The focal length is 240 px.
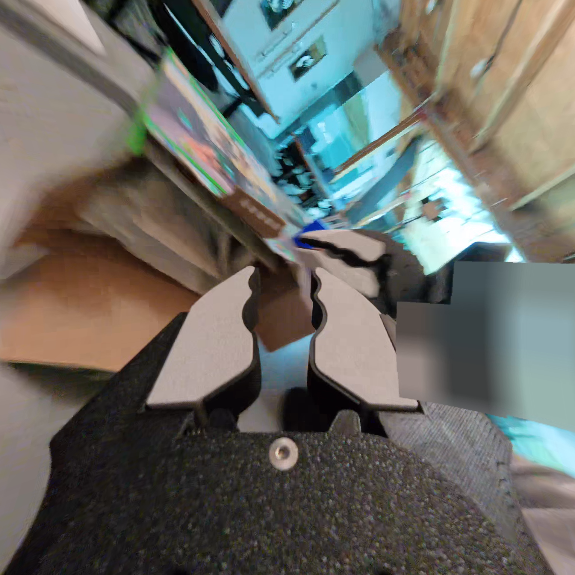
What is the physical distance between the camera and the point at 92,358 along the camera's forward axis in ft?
0.51

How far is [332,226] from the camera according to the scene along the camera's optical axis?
49.13 inches

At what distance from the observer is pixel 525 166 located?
12.557 feet

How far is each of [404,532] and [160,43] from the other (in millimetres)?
2726

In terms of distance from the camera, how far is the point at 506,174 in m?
4.26

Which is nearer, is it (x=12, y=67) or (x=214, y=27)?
(x=12, y=67)

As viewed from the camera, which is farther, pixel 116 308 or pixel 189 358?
pixel 116 308

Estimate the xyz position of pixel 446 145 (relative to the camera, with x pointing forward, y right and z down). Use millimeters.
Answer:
(4610, 3048, -2704)

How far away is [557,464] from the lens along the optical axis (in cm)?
250.0

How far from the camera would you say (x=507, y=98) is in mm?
3132

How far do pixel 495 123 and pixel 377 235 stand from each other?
17.100 ft

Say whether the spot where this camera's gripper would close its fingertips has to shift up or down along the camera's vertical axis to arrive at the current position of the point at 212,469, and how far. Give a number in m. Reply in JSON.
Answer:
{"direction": "down", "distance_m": 0.044}

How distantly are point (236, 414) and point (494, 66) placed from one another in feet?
17.68

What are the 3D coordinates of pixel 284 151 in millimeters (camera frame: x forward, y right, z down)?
(3475, -41, -1960)

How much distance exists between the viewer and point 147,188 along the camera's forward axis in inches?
7.01

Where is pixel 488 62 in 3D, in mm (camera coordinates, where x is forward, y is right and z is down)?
(3265, 2726, -3046)

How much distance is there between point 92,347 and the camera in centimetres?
15.8

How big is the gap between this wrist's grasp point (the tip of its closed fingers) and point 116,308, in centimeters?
13.7

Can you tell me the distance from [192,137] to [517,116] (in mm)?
5217

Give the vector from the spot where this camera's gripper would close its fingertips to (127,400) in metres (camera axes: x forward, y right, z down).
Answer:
(-0.082, -0.040, 0.038)

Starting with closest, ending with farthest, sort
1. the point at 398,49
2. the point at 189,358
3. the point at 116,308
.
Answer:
1. the point at 189,358
2. the point at 116,308
3. the point at 398,49

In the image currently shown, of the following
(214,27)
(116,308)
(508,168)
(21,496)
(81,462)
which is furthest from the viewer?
(508,168)

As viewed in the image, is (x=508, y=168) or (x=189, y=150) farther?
(x=508, y=168)

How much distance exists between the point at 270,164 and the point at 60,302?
5.34 m

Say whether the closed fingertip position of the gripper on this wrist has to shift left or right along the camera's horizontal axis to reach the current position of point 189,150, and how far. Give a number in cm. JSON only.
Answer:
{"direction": "left", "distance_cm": 8.0}

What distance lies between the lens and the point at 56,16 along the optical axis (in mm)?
277
